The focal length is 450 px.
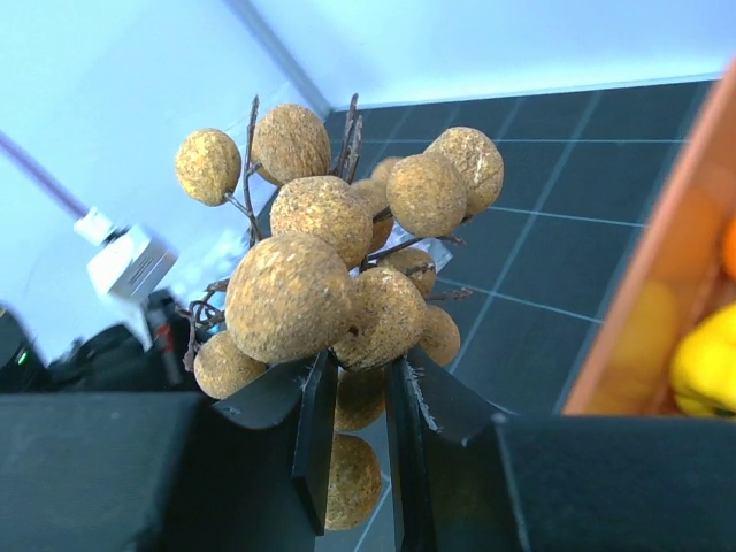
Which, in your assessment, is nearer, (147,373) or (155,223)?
(147,373)

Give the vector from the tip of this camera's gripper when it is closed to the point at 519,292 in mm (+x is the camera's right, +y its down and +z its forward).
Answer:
(156, 0, 313)

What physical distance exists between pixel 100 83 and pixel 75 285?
325 millimetres

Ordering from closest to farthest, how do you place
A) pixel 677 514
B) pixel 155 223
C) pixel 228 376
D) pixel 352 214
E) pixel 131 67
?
pixel 677 514
pixel 352 214
pixel 228 376
pixel 131 67
pixel 155 223

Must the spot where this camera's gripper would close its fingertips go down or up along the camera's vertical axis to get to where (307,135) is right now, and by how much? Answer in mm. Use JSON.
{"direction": "up", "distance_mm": 58}

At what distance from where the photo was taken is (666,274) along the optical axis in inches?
10.16

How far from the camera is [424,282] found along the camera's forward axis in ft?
0.460

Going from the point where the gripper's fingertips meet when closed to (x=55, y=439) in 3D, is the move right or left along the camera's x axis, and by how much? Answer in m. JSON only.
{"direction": "left", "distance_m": 0.020}

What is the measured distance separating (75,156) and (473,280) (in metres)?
0.633

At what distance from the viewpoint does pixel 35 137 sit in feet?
2.150

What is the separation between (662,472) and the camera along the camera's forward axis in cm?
3.1

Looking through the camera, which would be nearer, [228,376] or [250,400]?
[250,400]

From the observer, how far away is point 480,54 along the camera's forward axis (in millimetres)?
631

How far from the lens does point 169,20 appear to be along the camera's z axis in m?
0.737

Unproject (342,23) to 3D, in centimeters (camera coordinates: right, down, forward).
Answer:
(-4.5, -41.0, 72.9)

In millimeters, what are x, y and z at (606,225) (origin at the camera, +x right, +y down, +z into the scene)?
(237, -49, 448)

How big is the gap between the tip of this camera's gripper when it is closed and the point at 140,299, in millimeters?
200

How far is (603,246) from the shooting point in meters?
0.437

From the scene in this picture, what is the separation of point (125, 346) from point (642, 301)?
328mm

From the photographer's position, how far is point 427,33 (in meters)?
0.651

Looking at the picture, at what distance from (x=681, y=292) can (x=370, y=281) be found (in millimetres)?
267

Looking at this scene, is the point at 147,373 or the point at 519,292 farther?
the point at 519,292

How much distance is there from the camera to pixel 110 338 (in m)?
0.318

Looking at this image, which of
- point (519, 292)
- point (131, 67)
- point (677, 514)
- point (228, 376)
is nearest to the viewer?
point (677, 514)

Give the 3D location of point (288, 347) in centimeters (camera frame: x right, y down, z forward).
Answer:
(-1.6, 1.5, 9.1)

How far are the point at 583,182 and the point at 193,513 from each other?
53.4 centimetres

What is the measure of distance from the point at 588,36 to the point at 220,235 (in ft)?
2.230
